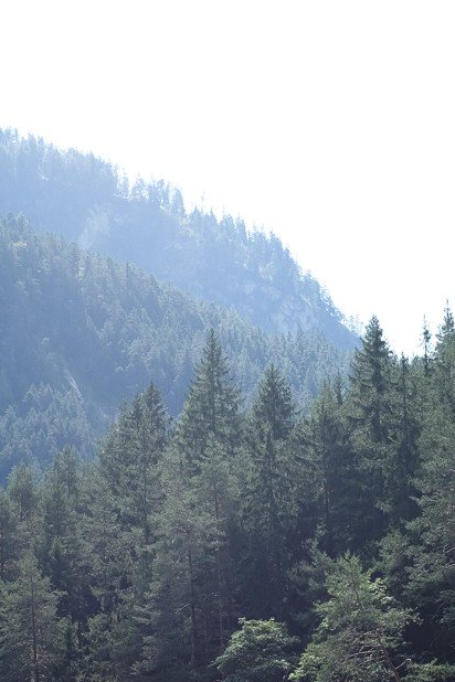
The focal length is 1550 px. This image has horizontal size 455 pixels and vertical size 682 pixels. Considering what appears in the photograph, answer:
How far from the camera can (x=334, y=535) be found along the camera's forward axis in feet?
261

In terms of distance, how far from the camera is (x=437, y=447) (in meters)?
66.2

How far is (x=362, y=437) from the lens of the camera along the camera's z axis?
79756mm

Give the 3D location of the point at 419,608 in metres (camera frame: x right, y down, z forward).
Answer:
(8.57, 11.98, 68.72)

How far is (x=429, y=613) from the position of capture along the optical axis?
6847 cm

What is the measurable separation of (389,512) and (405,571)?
22.7 feet

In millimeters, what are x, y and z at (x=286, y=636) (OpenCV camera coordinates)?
(2860, 14236, 73808)

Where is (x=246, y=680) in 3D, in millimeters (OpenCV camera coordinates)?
(917, 15835, 71232)

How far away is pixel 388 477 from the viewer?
7695 centimetres

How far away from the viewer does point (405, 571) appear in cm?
6871

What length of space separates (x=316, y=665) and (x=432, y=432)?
11153 millimetres

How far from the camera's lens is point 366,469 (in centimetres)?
7894

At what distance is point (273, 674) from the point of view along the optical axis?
233 ft

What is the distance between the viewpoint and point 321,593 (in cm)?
7577
